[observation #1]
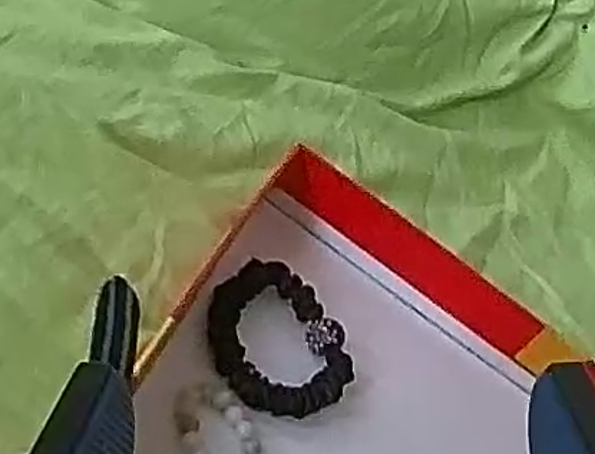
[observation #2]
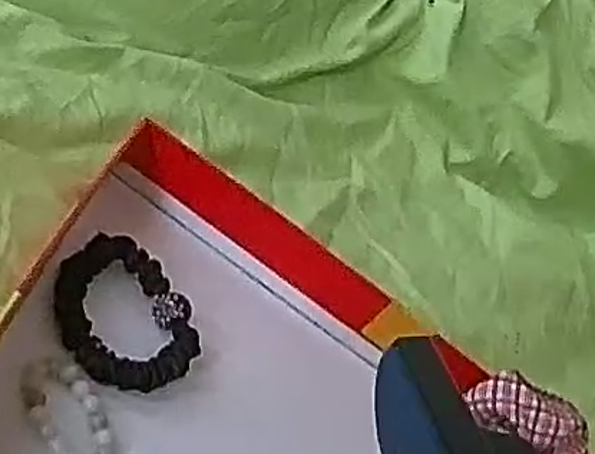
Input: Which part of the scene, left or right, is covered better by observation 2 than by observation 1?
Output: Right.
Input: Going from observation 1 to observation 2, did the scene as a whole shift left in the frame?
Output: Yes.
